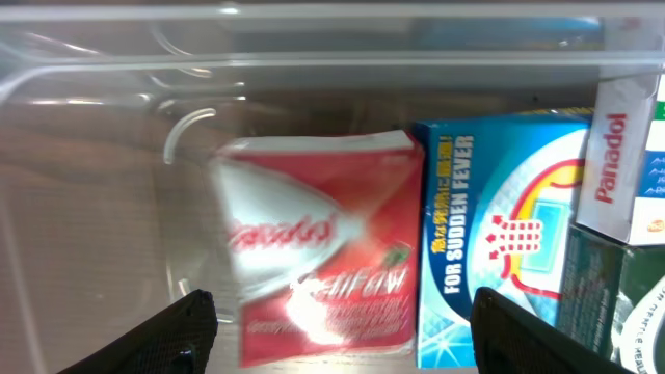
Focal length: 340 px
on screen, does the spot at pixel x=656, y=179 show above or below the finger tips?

Above

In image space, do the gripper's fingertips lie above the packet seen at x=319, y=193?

No

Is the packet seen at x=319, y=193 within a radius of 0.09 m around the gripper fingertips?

Yes

